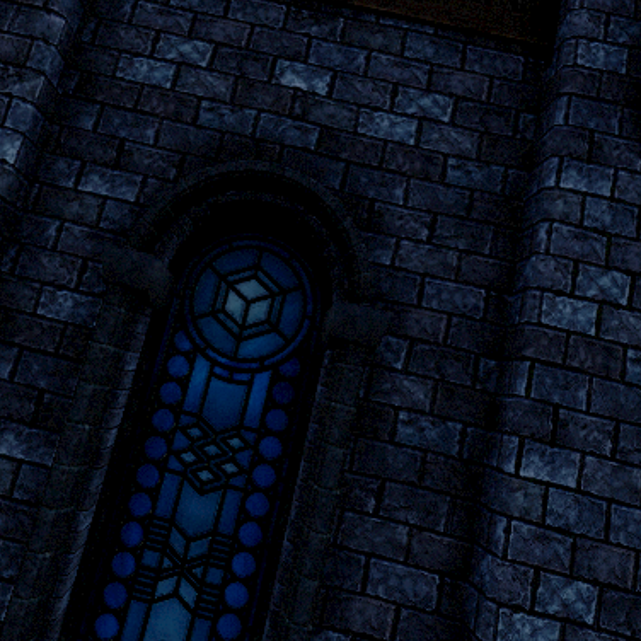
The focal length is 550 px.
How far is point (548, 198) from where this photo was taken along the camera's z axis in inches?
119

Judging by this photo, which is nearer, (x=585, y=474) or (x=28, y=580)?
(x=28, y=580)

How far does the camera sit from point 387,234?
3.17 metres

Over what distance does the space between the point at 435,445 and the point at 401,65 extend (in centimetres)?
224

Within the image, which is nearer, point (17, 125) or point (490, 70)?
point (17, 125)

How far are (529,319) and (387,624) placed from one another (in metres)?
1.68

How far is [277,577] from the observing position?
9.75 ft

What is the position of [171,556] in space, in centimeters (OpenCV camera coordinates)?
(-89, 137, 328)

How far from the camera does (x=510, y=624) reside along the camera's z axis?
2731 millimetres

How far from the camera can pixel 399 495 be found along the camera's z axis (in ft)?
9.91

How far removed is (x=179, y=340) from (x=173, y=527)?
1.10m

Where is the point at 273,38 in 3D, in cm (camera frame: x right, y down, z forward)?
(-30, -176, 323)

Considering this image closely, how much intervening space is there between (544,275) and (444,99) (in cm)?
123

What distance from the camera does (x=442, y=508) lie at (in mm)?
3037

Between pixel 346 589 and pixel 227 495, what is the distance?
2.80 feet

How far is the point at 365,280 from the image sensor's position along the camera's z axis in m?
2.84

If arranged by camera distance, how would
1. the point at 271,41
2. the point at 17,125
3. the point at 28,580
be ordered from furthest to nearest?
the point at 271,41
the point at 17,125
the point at 28,580

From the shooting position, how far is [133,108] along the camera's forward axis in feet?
10.1

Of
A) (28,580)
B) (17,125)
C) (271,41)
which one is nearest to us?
(28,580)

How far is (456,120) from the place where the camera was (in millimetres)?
3296

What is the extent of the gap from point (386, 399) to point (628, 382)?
3.84 ft

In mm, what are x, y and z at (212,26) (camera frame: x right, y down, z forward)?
(-679, -1846, 3194)

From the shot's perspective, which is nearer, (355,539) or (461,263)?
(355,539)
